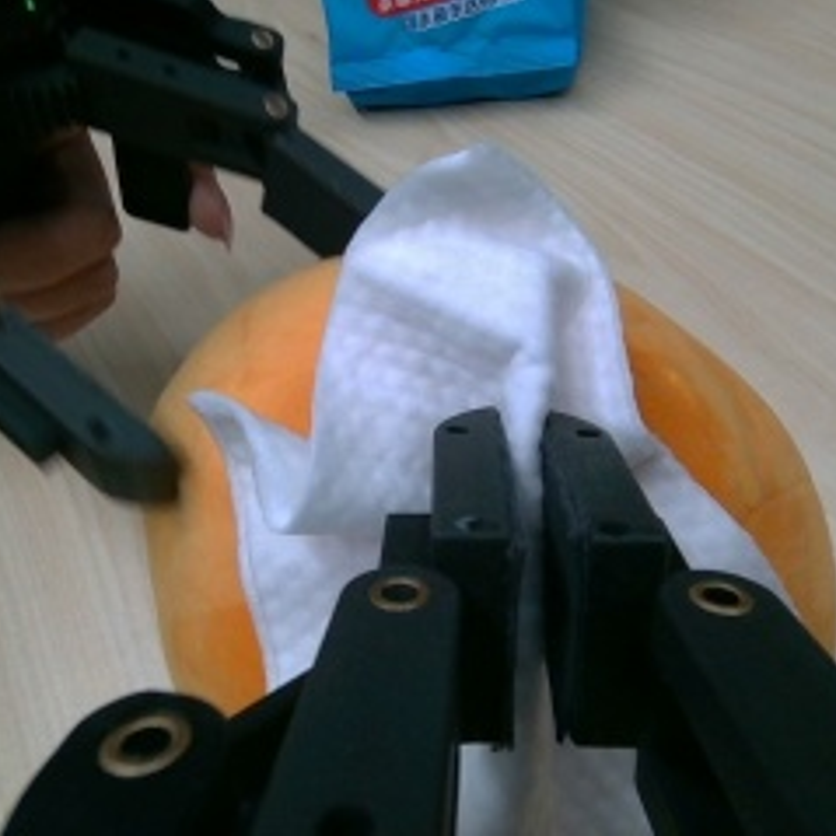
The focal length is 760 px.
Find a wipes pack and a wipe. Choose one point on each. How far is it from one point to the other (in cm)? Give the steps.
Wipes pack: at (421, 50), depth ≈ 32.9 cm
Wipe: at (473, 320), depth ≈ 12.1 cm
Offset across the image ≈ 14.4 cm
Depth offset = 32.9 − 12.1 = 20.8 cm
Total distance = √(offset across the image² + depth offset²) = √(14.4² + 20.8²) = 25.3 cm
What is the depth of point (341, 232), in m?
0.171
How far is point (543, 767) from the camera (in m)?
0.086
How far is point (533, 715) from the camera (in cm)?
8.5
